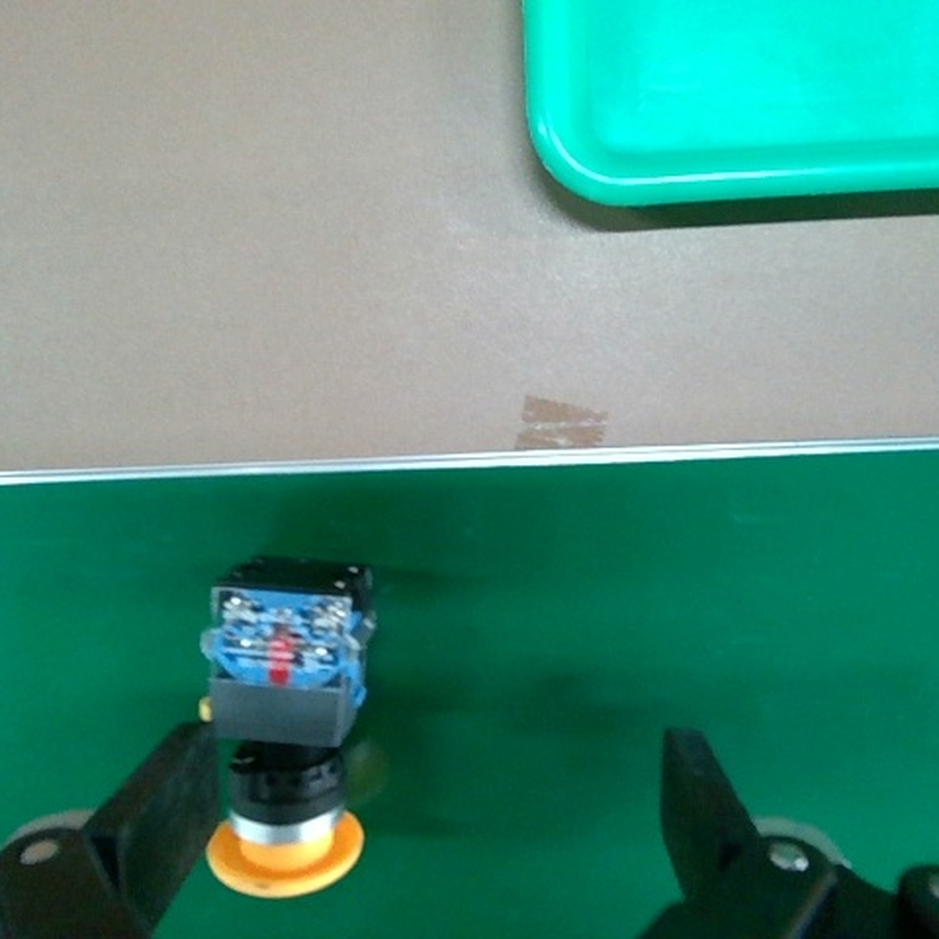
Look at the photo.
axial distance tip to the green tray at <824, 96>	4 inches
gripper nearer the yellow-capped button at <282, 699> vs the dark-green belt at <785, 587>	the yellow-capped button
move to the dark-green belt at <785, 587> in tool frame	3 inches right, 1 inch up and 2 inches forward
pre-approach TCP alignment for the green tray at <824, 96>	5 inches right and 7 inches up
